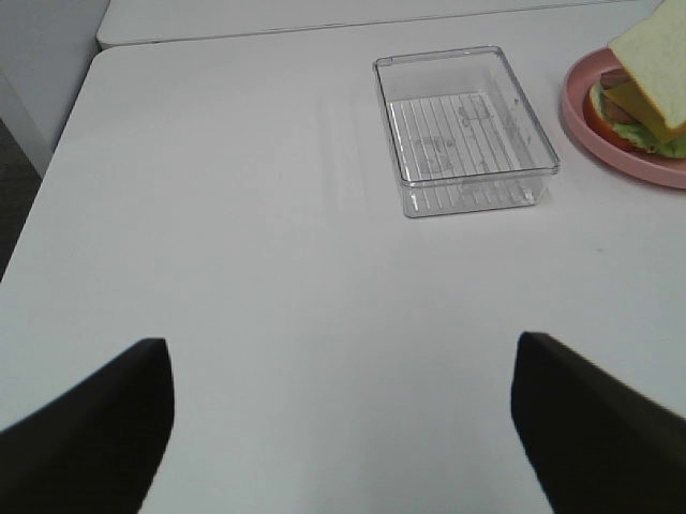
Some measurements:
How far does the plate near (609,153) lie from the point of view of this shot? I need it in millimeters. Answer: 492 millimetres
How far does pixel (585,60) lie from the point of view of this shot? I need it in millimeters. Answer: 570 millimetres
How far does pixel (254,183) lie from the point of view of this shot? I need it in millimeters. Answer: 513 millimetres
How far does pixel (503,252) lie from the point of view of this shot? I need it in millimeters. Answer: 445 millimetres
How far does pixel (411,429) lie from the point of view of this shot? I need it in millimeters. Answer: 352 millimetres
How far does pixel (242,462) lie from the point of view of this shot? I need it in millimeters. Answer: 344 millimetres
